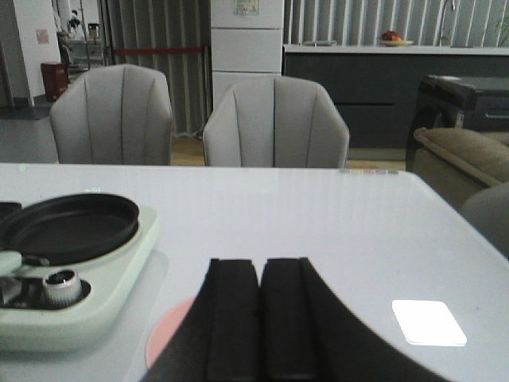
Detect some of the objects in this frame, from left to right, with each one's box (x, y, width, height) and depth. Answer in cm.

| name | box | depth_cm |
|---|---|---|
| black frying pan | [0, 193, 139, 73] | 52.8 |
| gray upholstered chair | [50, 64, 123, 101] | 160.3 |
| pink round plate | [146, 298, 48, 70] | 35.8 |
| gray upholstered chair | [204, 76, 145, 92] | 138.1 |
| gray upholstered chair | [460, 182, 49, 76] | 69.9 |

